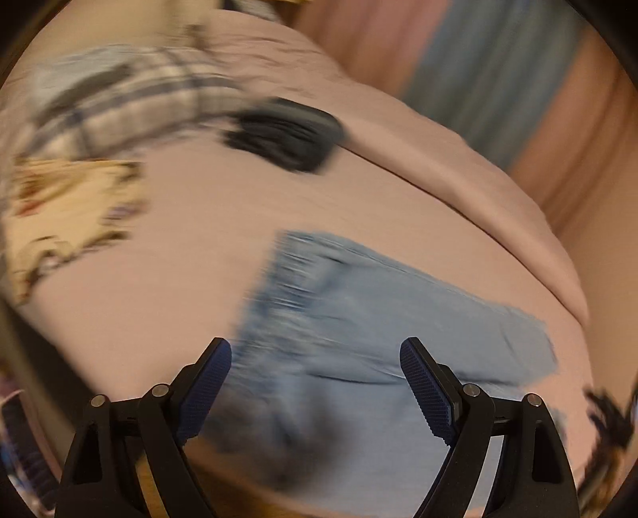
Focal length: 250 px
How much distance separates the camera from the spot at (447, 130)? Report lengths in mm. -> 896
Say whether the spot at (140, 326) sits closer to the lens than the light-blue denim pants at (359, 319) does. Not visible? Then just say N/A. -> Yep
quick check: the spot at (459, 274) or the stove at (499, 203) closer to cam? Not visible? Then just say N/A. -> N/A
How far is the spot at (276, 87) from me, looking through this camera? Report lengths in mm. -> 526
